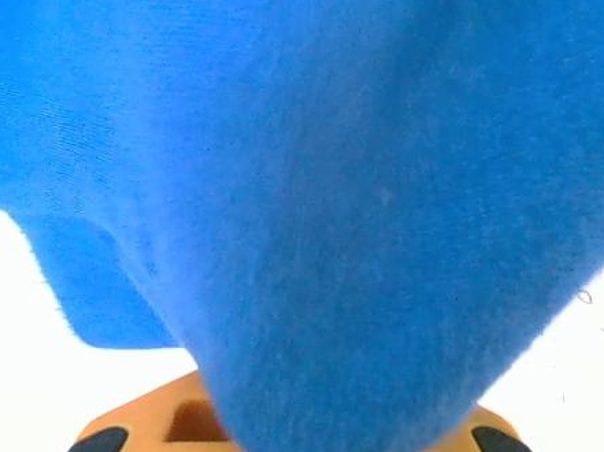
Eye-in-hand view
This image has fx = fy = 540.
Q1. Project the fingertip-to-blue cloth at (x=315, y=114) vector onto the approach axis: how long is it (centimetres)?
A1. 3.9 centimeters

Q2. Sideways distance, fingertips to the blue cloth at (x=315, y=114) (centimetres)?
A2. Right by 0.4 centimeters

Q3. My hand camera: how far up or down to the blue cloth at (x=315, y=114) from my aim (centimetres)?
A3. Up by 3.2 centimeters

